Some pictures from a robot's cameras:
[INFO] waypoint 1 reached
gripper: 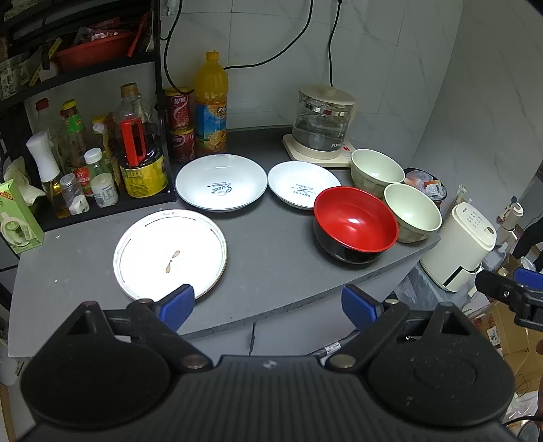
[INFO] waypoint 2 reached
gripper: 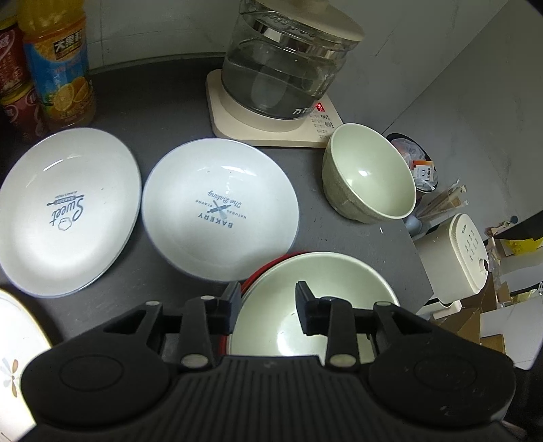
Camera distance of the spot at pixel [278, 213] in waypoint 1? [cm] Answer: 52.3 centimetres
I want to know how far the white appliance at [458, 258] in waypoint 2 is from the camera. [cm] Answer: 43.0 centimetres
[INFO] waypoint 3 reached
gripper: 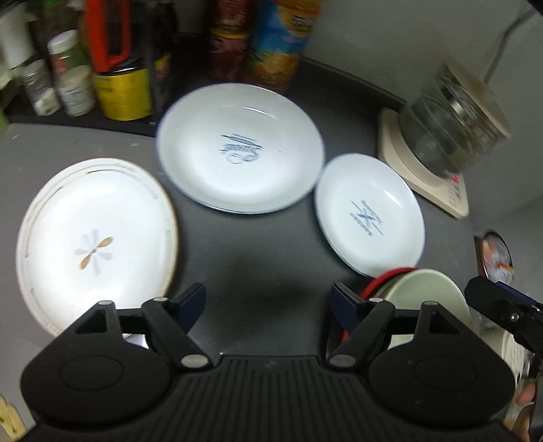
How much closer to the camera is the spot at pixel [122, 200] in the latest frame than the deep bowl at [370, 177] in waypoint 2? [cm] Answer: 11.8 centimetres
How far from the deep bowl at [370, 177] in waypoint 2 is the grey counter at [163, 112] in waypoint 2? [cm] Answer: 32.1 centimetres
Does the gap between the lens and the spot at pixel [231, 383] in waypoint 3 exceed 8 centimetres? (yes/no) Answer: no
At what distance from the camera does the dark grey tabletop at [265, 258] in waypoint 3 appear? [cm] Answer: 27.2 centimetres
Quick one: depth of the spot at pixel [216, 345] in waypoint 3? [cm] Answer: 22.8 centimetres
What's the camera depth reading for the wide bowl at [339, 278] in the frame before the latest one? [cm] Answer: 20.3 centimetres
